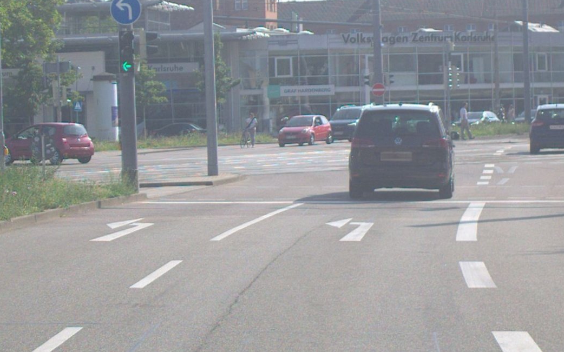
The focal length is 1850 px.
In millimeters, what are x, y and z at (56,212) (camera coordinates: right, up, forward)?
(-3221, -515, 26400)

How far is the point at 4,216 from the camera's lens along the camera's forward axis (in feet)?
77.2

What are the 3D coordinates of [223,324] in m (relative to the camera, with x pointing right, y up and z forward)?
(-0.42, -1.08, 13.51)

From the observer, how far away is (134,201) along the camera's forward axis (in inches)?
1242

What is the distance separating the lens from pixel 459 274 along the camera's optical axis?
58.6 ft

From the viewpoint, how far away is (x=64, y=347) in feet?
39.8

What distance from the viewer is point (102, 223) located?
25.6 metres

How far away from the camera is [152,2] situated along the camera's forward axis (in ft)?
117

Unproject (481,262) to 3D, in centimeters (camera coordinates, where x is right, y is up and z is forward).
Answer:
(205, -88, 1917)

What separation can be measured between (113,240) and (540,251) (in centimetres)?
518

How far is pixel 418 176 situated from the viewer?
32.5 metres

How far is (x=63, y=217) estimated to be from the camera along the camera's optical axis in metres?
26.5

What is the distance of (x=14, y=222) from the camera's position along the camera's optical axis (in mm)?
23797
